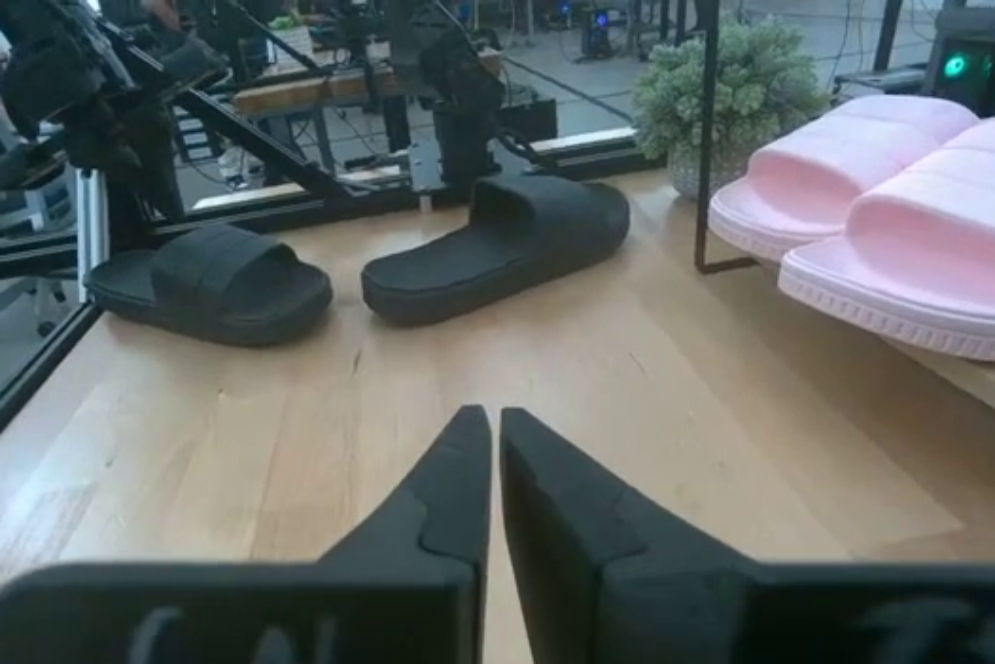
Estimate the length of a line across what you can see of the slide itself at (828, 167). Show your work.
Physical size ≈ 12.9 cm
Opposite edges: (732, 245), (916, 97)
Apparent size = √((916 - 732)² + (245 - 97)²) = 236 px
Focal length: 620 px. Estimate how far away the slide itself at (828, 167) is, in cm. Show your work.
Distance = focal length · physical size / apparent size = 620 · 12.9 / 236 = 33.9 cm
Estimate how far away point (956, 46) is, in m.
2.759
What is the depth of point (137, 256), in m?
0.545
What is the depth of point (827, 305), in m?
0.264
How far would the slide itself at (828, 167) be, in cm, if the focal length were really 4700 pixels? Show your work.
Distance = focal length · physical size / apparent size = 4700 · 12.9 / 236 = 256.9 cm
